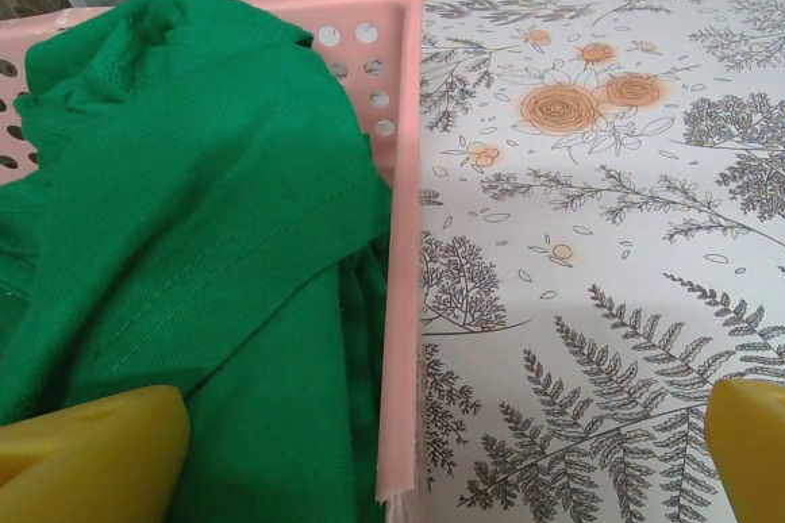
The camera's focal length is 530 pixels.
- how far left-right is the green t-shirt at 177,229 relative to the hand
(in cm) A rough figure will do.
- I'd say 6 centimeters left.
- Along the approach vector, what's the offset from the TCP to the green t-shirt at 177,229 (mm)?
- 31 millimeters ahead.
